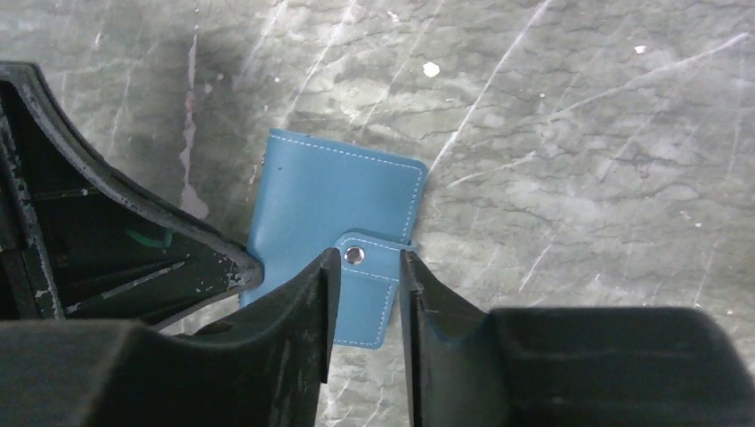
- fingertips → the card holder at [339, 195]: 1.9 inches
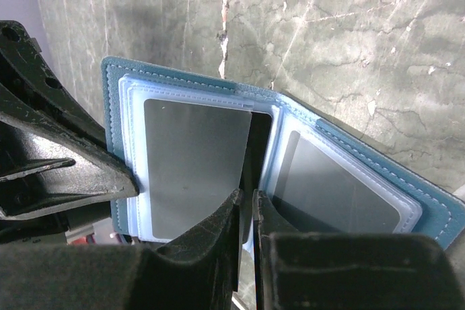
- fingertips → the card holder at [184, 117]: 2.0 inches
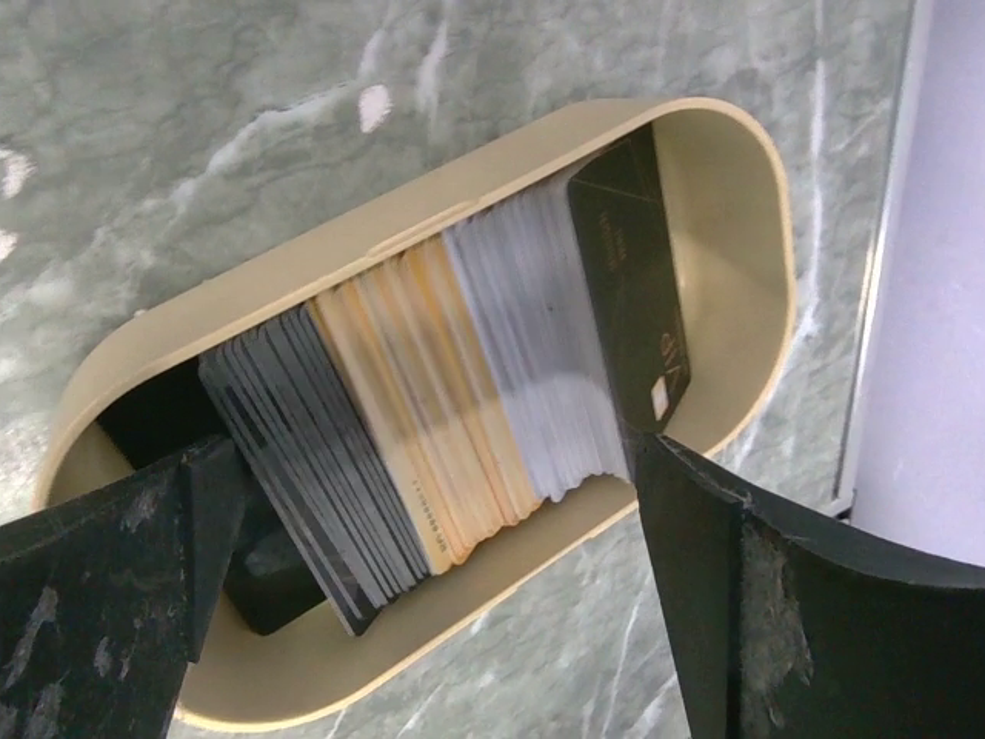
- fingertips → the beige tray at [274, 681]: 3.0 inches
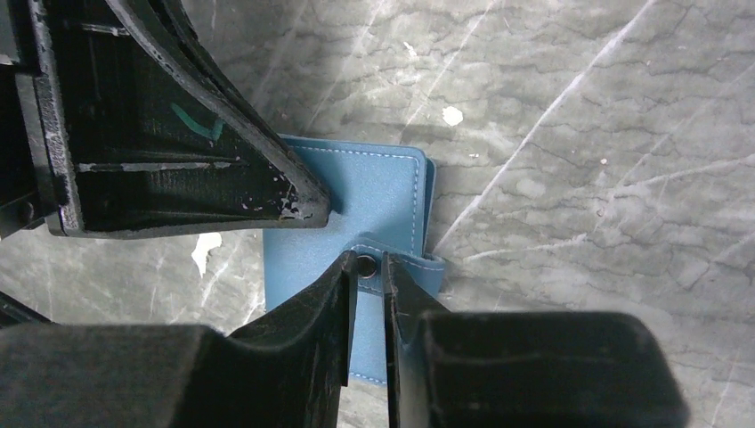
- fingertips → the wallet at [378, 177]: 1.3 inches
